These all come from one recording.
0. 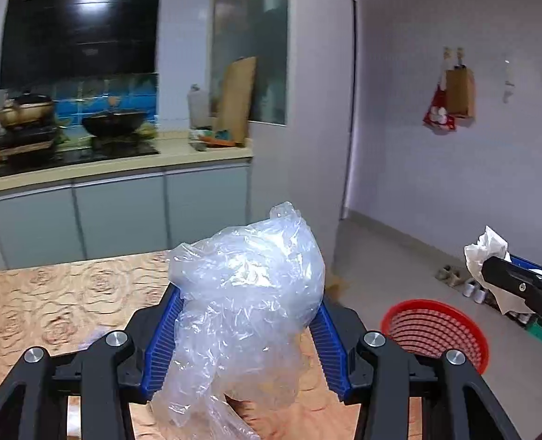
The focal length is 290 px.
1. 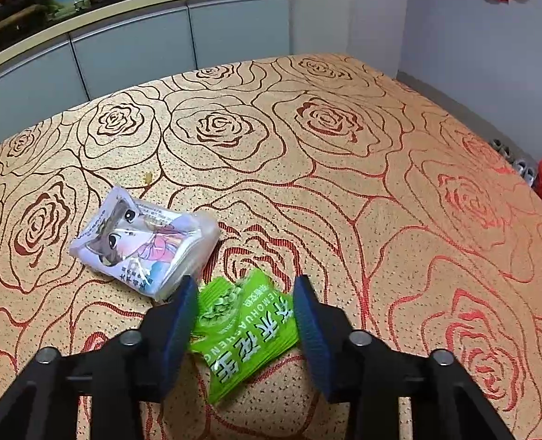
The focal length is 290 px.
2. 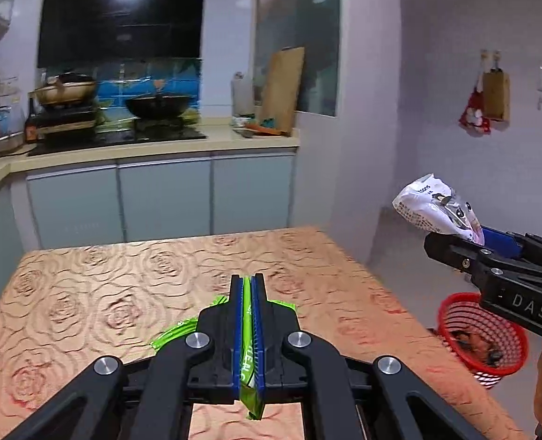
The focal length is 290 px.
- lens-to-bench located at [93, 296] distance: 0.372 metres.
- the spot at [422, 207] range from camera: 0.165 metres.
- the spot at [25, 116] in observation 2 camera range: 0.996 metres.
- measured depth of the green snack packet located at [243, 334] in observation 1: 0.105 metres.
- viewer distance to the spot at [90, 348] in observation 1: 0.114 metres.
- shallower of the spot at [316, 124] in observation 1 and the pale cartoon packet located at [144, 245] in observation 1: The pale cartoon packet located at [144, 245] in observation 1.
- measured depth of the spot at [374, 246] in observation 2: 2.028 metres.
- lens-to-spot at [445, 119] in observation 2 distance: 1.840 metres.
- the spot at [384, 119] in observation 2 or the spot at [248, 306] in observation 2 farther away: The spot at [384, 119] in observation 2.
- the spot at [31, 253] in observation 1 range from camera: 0.148 metres.
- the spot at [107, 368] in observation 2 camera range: 0.060 metres.
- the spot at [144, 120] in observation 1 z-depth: 0.255 metres.
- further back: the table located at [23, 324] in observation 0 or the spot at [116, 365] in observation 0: The table located at [23, 324] in observation 0.
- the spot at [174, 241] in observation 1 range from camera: 0.126 metres.
